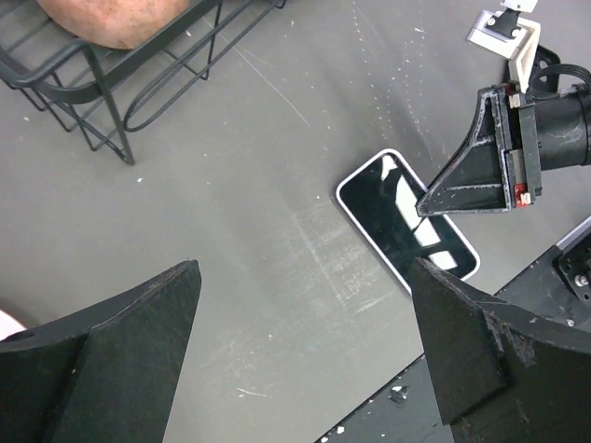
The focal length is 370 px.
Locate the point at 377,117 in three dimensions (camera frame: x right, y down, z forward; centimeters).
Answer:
(9.2, -11.7, 40.5)

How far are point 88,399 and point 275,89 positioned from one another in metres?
0.352

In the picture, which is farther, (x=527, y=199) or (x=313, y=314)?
(x=313, y=314)

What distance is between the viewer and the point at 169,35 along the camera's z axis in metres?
0.207

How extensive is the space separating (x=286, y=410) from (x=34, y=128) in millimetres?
332

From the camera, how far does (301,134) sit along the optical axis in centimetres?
37.8

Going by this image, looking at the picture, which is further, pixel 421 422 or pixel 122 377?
pixel 421 422

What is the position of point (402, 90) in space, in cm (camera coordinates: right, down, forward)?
(12.4, -15.2, 42.0)

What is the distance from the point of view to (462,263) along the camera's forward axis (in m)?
0.386

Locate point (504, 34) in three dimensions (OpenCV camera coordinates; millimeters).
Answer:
(158, -141, 269)

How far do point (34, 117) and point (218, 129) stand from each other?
0.513ft

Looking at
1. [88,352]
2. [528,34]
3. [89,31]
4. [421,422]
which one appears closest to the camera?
[88,352]

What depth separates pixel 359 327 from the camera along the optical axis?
35.5cm

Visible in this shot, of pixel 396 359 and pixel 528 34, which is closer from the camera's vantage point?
pixel 528 34

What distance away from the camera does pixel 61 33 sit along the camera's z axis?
326 mm

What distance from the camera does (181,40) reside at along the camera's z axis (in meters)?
0.362

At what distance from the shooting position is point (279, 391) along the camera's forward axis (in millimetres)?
326

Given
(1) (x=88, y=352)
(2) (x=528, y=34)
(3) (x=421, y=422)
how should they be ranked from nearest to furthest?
(1) (x=88, y=352)
(2) (x=528, y=34)
(3) (x=421, y=422)

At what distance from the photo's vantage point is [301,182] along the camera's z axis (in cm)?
36.8

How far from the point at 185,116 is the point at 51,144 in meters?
0.117

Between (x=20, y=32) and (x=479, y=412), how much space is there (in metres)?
0.425

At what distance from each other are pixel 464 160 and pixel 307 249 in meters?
0.162

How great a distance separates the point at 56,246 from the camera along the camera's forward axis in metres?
0.303
